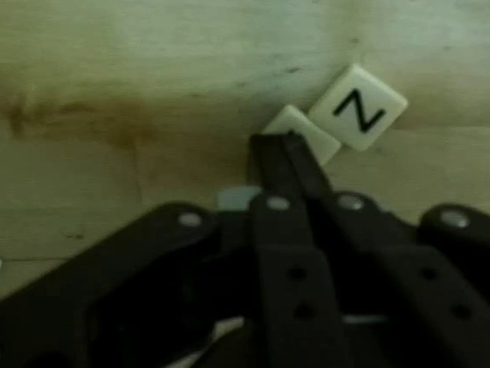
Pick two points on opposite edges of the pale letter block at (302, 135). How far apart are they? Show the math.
Actual span ~ 2.0 cm
Edges: (274, 117), (333, 156)
Span in the image = sqrt((333 - 274)**2 + (156 - 117)**2) = 71 px
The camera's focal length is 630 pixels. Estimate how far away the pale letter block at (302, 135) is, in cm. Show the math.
Distance from the camera = focal length * actual span / span in the image = 630 * 2.0 / 71 = 17.7 cm
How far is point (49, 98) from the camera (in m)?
0.171
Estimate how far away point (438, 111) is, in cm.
16.8
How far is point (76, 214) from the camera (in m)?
0.188
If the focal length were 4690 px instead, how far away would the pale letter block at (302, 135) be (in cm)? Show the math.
Distance from the camera = focal length * actual span / span in the image = 4690 * 2.0 / 71 = 132.1 cm
